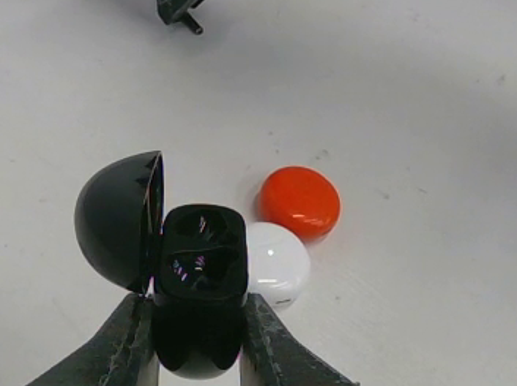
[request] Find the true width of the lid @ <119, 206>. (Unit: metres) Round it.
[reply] 0.02m
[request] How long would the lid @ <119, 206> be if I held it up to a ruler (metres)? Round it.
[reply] 0.03m
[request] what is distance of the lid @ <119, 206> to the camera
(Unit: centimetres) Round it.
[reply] 13cm
